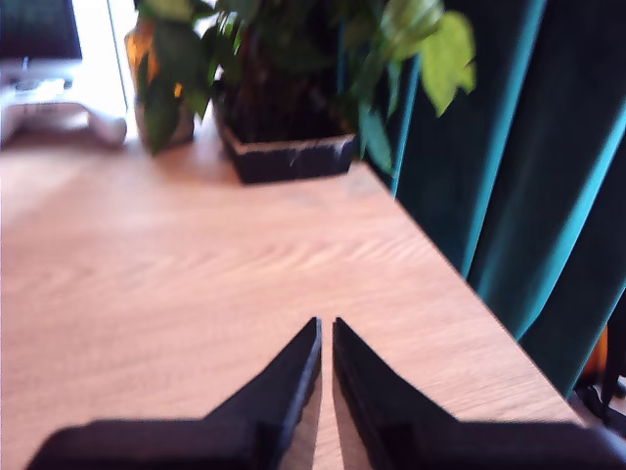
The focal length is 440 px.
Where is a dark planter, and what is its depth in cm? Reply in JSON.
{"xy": [264, 162], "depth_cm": 42.7}
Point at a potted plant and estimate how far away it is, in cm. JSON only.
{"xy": [305, 66], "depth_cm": 43.1}
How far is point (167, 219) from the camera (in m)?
0.38
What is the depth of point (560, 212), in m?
0.61
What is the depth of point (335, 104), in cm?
49.9
